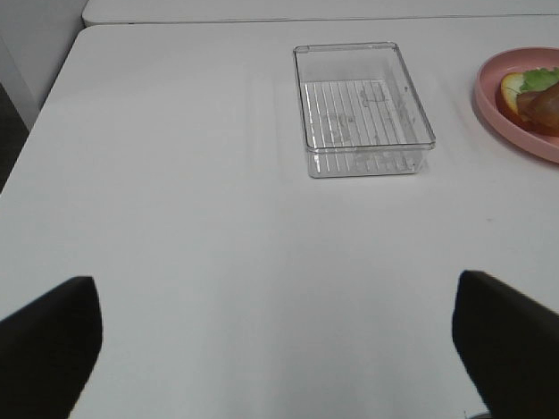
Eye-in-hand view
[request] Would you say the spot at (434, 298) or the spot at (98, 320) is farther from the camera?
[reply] The spot at (434, 298)
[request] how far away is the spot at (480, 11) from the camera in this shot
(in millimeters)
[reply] Around 702 millimeters
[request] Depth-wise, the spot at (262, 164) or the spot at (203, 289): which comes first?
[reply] The spot at (203, 289)
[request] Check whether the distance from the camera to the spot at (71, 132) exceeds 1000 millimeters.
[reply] Nope
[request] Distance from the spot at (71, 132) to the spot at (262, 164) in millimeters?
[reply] Around 234 millimeters
